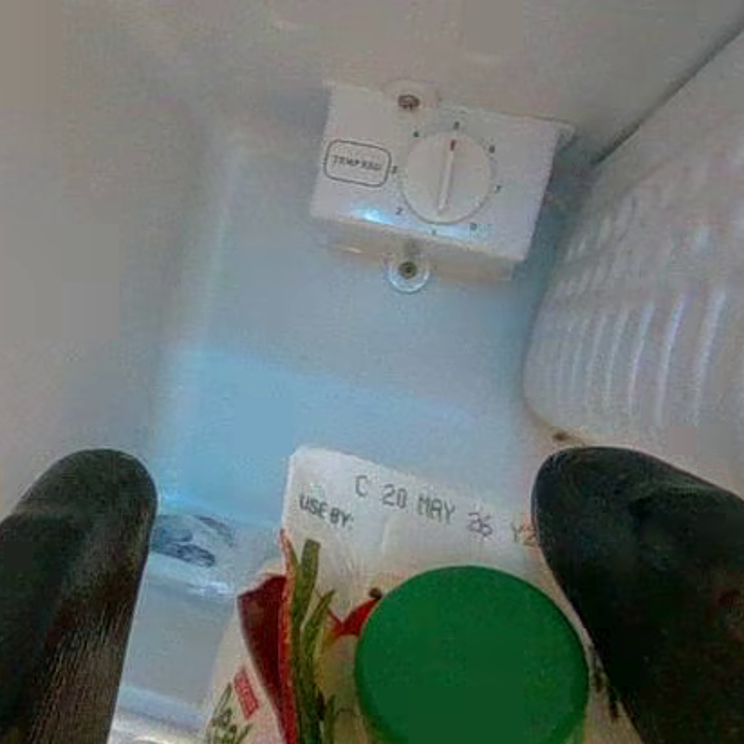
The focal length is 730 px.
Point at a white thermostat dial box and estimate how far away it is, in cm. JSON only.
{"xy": [443, 183], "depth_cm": 24.7}
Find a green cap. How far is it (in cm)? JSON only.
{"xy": [470, 661], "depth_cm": 8.1}
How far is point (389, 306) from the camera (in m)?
0.28
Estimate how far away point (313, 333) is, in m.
0.29
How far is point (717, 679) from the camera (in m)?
0.07
